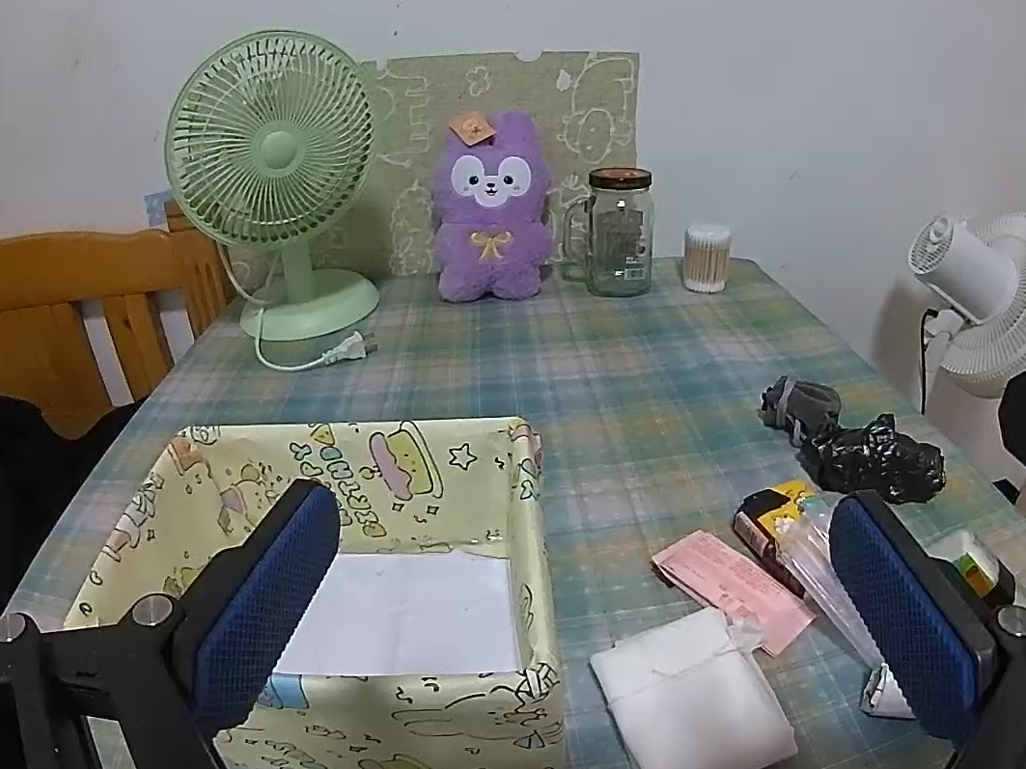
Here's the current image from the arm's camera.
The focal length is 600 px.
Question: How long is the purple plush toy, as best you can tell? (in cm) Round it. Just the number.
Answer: 18

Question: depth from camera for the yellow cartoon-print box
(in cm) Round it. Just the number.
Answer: 29

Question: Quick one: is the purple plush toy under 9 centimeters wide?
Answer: no

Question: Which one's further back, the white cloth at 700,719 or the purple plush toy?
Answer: purple plush toy

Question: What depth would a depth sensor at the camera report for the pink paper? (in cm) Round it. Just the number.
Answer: 30

